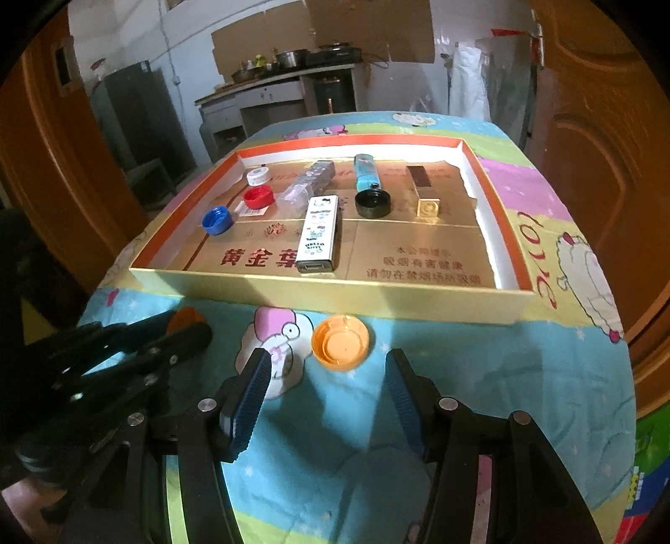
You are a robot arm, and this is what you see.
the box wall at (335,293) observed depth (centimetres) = 13.8
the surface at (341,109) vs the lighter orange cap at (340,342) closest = lighter orange cap at (340,342)
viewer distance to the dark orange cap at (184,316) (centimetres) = 15.4
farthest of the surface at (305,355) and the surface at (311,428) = surface at (305,355)
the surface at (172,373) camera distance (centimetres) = 14.5
